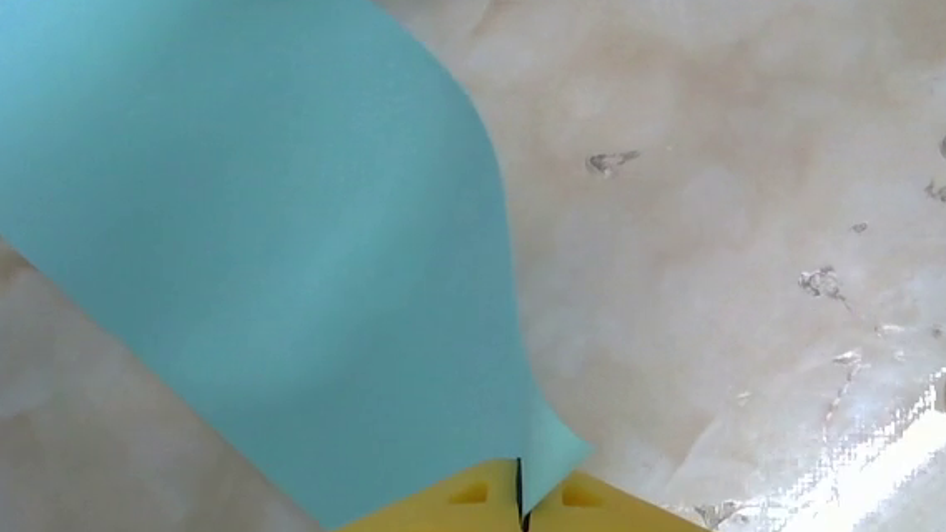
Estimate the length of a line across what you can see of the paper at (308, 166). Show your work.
Actual size ≈ 9.6 cm
Opposite edges: (139, 353), (420, 44)
Size in pixels = √((420 − 139)² + (353 − 44)²) = 418 px
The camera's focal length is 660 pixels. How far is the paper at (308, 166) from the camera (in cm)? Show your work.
Depth = focal length × actual size / size in pixels = 660 × 9.6 / 418 = 15.2 cm
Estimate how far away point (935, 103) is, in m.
0.15
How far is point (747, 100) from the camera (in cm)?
15.3
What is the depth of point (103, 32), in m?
0.15
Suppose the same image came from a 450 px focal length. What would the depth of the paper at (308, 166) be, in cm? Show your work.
Depth = focal length × actual size / size in pixels = 450 × 9.6 / 418 = 10.3 cm
